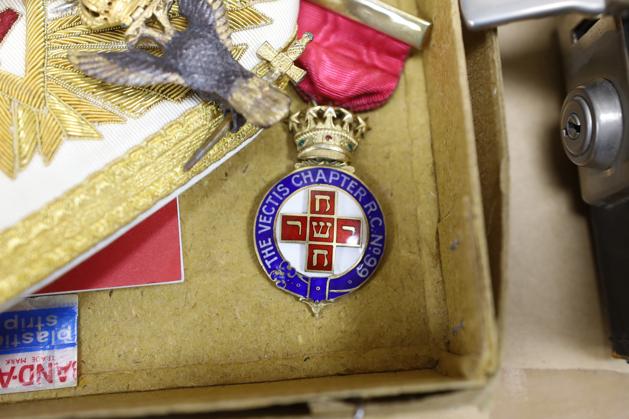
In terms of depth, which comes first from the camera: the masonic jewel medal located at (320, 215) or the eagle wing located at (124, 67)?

Pretty sure it's the eagle wing.

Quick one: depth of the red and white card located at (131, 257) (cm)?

Roughly 15.3 cm.

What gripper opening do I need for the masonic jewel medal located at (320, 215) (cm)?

It measures about 3.7 cm.

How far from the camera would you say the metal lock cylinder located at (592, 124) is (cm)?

14.5 cm or so.

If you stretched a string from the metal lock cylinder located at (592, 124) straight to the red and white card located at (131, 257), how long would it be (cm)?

That's roughly 14.0 cm.

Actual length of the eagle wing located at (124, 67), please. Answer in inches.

Roughly 1.1 in.

